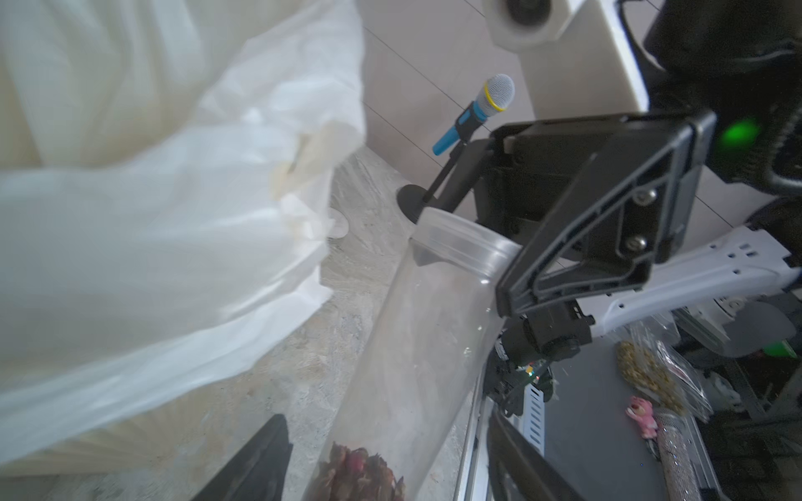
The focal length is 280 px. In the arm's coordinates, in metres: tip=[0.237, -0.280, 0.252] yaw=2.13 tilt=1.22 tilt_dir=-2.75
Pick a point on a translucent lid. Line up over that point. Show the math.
Translucent lid: pixel (463, 242)
Going straight down, the gripper lands at: (276, 486)
Offset right in the picture ≈ 0.020 m
Offset up in the picture ≈ 0.059 m
Picture right, in the arm's axes = (cos(yaw), sin(yaw)) = (cos(2.13), sin(2.13)) = (-0.531, 0.848)
Picture up, in the arm's axes = (-sin(yaw), cos(yaw)) = (-0.848, -0.531)
Move = offset right × picture right + offset up × picture up = 0.020 × (-0.531, 0.848) + 0.059 × (-0.848, -0.531) = (-0.061, -0.014) m
Target = tip + move = (0.237, -0.280) + (-0.061, -0.014) = (0.176, -0.294) m
Distance to move = √((-0.061)² + (-0.014)²) = 0.063 m
Lined up before moving (within 0.02 m)? 0.063 ≥ 0.02, so no
